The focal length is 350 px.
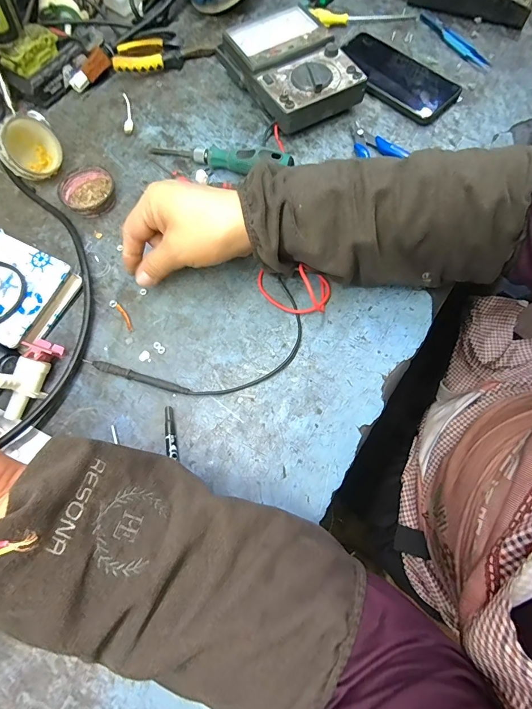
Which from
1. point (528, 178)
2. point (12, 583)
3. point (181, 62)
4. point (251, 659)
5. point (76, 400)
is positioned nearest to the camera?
point (12, 583)

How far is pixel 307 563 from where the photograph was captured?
228 mm

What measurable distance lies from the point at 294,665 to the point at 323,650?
18mm

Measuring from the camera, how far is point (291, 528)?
0.801 feet

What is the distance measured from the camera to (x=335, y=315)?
0.352 meters

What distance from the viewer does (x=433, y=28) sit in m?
0.485

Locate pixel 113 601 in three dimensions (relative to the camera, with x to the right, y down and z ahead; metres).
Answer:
(-0.080, 0.129, 0.185)

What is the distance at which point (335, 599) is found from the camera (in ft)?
0.707

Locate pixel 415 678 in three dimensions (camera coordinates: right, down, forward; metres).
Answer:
(0.082, 0.178, 0.196)

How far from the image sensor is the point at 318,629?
20.5 centimetres

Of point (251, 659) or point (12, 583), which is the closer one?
point (12, 583)

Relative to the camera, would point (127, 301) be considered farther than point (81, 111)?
No

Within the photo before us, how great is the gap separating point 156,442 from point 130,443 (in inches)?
0.93

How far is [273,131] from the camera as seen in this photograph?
0.428 m

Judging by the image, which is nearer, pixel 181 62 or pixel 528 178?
pixel 528 178

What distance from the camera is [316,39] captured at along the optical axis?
1.365 feet

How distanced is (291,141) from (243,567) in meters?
0.444

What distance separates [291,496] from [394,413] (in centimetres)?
30.1

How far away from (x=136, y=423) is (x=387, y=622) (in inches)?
9.64

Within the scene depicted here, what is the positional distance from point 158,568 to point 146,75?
58.3 cm

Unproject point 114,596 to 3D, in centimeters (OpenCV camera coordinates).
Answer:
(-8.0, 12.7, 18.6)

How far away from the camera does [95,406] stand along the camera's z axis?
33.5cm

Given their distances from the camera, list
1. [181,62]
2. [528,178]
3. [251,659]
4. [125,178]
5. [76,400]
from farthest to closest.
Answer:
[181,62], [125,178], [76,400], [528,178], [251,659]
